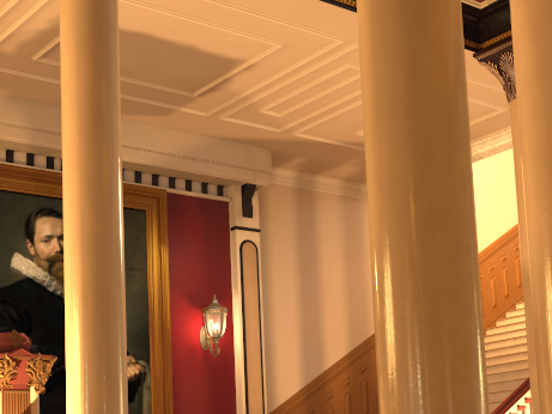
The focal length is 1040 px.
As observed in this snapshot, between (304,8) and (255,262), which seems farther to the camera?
(255,262)

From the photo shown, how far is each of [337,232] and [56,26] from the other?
580 centimetres

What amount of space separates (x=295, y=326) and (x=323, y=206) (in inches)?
70.5

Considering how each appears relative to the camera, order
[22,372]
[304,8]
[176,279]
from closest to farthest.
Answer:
[22,372] → [304,8] → [176,279]

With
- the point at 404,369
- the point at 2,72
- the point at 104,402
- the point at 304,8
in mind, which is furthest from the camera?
the point at 2,72

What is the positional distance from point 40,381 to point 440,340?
449 centimetres

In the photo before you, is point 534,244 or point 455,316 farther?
point 534,244

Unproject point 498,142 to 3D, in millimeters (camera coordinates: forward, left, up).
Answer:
(13069, -2772, 789)

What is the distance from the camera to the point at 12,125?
11126 millimetres

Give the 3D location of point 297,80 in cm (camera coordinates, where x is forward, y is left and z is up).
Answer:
(1108, -22, 128)

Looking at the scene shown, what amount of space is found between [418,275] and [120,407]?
126 inches

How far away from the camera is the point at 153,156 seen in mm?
12097

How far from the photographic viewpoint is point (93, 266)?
20.0ft

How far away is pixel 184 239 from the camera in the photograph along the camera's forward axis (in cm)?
1253

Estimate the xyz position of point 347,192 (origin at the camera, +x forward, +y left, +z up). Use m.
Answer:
(14.67, -1.01, 0.19)

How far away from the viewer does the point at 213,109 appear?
1175 centimetres

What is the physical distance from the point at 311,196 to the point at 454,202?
36.0 ft

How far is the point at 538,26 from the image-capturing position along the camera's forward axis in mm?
4002

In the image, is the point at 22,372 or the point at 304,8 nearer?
the point at 22,372

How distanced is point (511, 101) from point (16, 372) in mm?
4854

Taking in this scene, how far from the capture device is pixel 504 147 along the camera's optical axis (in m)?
13.0

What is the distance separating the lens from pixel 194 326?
40.4 ft

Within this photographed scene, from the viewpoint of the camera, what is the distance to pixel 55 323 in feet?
36.8
